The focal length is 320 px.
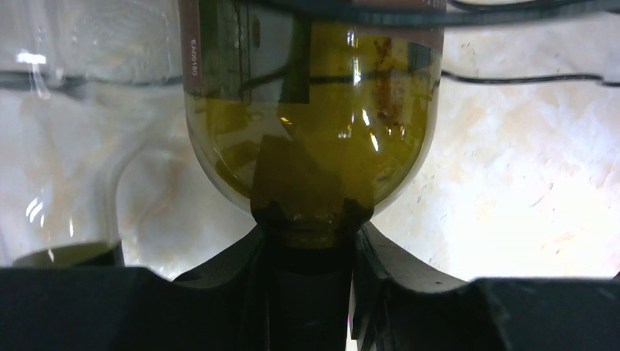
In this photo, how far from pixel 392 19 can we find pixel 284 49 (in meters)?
0.023

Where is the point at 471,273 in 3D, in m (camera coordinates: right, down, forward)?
(0.096, 0.060, 0.193)

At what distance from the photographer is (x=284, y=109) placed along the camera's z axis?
6.9 centimetres

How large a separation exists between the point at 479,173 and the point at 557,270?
0.095 m

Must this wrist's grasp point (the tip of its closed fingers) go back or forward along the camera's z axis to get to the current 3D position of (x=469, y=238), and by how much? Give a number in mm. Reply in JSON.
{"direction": "forward", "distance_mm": 39}

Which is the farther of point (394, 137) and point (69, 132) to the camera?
point (69, 132)

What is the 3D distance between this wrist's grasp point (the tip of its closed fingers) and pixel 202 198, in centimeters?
5.4

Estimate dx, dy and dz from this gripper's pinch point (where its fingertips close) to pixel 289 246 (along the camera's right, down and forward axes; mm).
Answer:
(-8, 2, -55)

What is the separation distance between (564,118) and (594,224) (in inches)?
3.09

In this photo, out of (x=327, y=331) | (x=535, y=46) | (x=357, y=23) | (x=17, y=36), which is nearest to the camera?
(x=357, y=23)

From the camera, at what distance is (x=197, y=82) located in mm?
74

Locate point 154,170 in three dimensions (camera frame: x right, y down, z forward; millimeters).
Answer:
(-74, -2, 144)

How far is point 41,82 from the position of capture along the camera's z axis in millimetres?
129

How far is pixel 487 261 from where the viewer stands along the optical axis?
0.194 metres

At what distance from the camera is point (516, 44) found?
0.576 ft

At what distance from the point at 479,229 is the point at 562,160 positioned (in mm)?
70

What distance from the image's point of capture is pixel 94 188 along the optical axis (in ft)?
0.458

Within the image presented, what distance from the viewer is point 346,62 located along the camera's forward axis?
6.6 cm

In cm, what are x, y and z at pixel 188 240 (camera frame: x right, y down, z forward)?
(-6.1, 3.2, 15.2)

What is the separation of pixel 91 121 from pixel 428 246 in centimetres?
18.1

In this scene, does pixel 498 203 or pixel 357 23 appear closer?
pixel 357 23

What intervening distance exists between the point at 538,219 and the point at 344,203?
0.179 metres

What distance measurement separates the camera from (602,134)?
7.84 inches

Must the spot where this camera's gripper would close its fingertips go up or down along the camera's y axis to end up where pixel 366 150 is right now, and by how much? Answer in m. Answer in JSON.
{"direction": "up", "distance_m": 0.025}

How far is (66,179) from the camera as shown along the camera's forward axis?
0.448 ft

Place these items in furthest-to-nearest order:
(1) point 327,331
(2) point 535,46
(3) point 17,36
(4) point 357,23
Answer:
(2) point 535,46, (3) point 17,36, (1) point 327,331, (4) point 357,23
